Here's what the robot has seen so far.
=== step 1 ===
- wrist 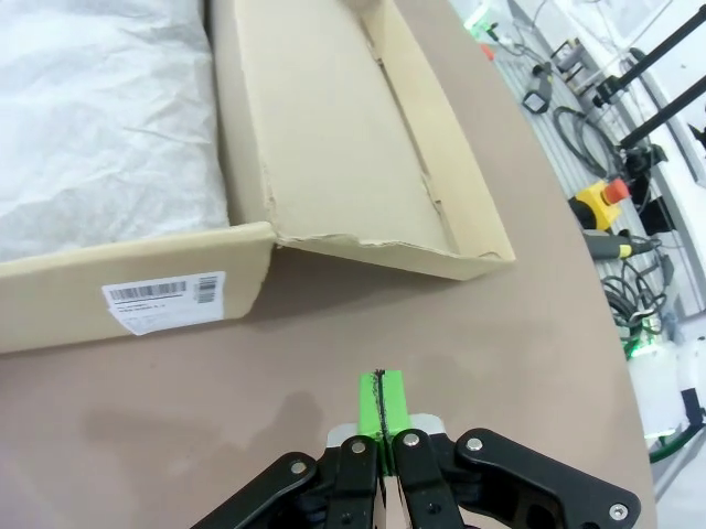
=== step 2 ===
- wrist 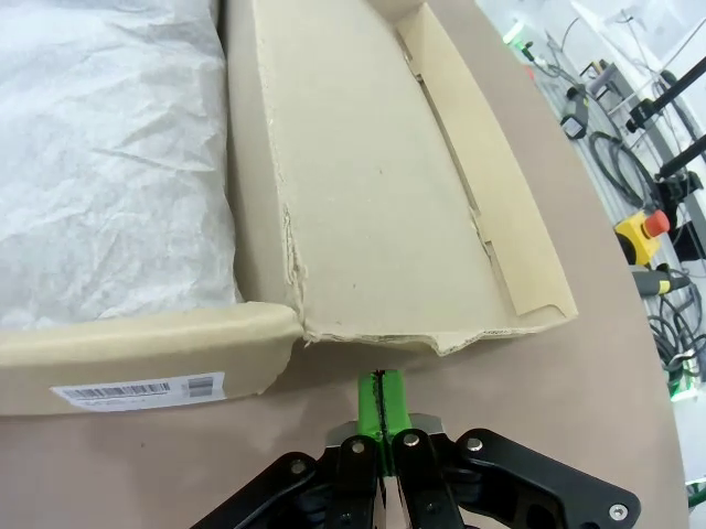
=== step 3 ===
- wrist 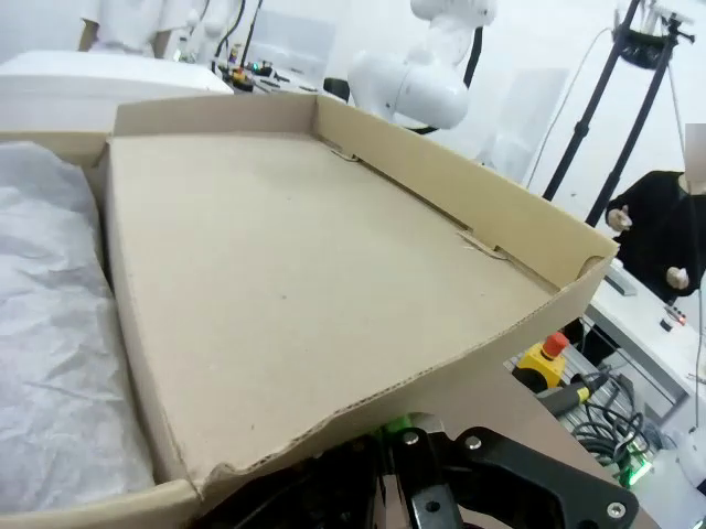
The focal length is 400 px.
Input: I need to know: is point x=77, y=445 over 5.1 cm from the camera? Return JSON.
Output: {"answer": true}
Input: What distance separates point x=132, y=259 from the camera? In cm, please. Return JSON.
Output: {"answer_cm": 17.0}
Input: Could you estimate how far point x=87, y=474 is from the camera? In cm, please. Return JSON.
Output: {"answer_cm": 10.9}
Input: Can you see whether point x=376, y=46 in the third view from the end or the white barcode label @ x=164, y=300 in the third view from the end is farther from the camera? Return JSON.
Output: {"answer": "point x=376, y=46 in the third view from the end"}
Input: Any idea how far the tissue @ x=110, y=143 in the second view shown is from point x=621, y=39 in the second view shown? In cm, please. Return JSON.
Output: {"answer_cm": 127.1}
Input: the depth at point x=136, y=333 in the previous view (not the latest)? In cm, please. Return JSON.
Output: {"answer_cm": 7.3}
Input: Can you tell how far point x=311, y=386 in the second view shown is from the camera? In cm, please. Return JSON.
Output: {"answer_cm": 20.1}
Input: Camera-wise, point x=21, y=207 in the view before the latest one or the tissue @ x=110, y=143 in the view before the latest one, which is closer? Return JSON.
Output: {"answer": "point x=21, y=207 in the view before the latest one"}
